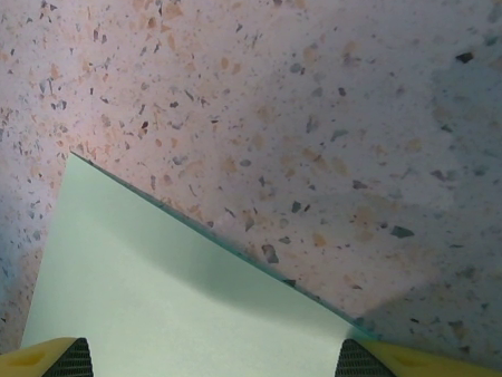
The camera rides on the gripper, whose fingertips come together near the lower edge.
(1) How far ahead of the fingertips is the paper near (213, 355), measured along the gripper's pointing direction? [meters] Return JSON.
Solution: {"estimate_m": 0.014}
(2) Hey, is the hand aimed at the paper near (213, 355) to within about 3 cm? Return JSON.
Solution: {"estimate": true}
